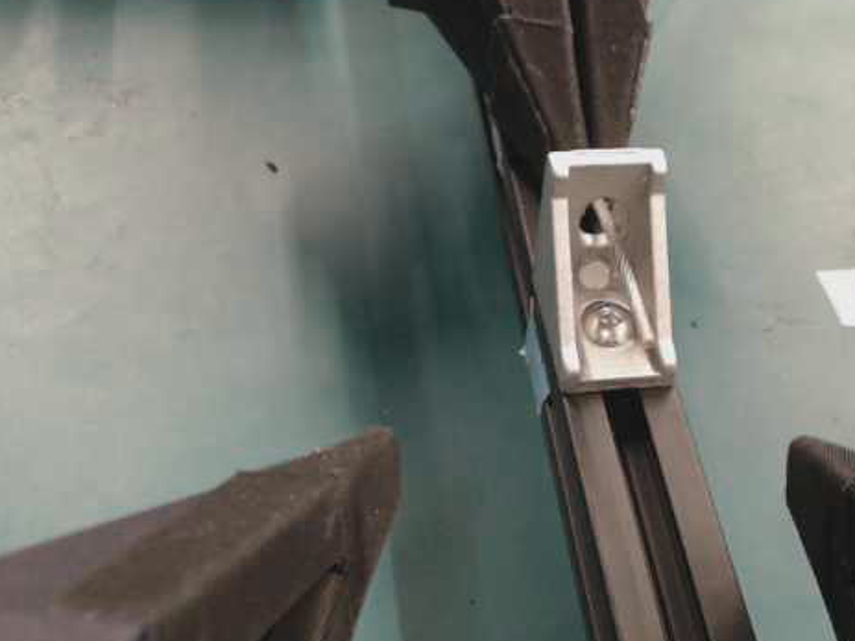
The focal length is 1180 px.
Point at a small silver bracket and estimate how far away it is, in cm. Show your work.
Pixel: (604, 296)
Edge pixels: (596, 149), (608, 387)
Apparent size = sqrt((608 - 596)^2 + (387 - 149)^2) = 238 px
Actual size: about 3.7 cm
Distance = focal length * actual size / apparent size = 1180 * 3.7 / 238 = 18.3 cm
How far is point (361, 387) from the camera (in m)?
0.234
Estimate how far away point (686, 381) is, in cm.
24.4
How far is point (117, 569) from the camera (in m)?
0.100
